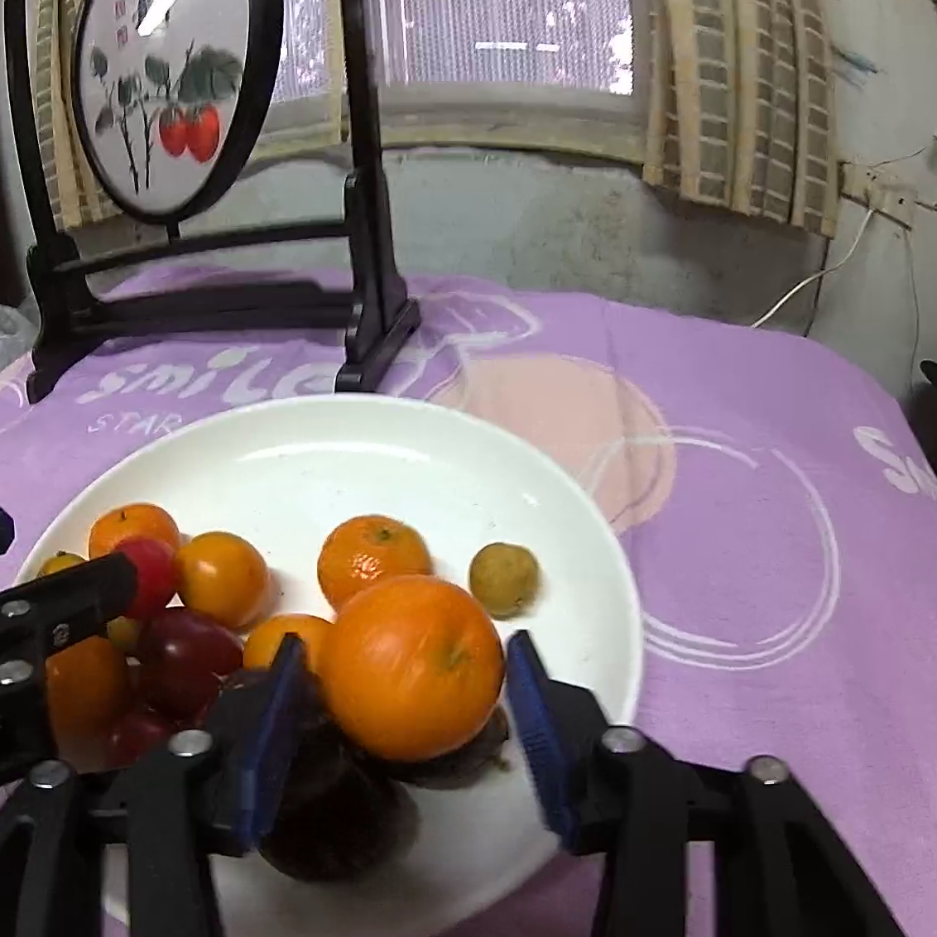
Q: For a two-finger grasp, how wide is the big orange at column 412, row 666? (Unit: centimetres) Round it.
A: approx. 4 centimetres
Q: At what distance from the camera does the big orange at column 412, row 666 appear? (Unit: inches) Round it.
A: approx. 4 inches
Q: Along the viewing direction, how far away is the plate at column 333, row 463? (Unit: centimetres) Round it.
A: approx. 25 centimetres
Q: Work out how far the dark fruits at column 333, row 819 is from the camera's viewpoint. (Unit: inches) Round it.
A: approx. 5 inches
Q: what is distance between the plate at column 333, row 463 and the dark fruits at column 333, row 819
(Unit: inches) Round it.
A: approx. 7 inches
